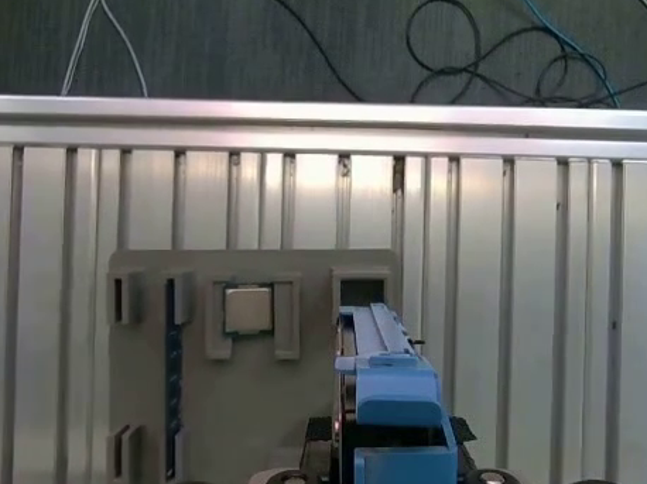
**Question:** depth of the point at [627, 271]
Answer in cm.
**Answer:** Around 40.0 centimeters

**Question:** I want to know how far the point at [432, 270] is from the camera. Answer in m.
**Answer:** Around 0.406 meters

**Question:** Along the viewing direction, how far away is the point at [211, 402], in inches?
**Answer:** Around 15.9 inches

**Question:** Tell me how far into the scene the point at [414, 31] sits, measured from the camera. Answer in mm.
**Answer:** Around 1242 millimeters

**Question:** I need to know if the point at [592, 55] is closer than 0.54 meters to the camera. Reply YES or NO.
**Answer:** NO

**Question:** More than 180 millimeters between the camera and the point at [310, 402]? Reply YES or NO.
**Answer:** YES

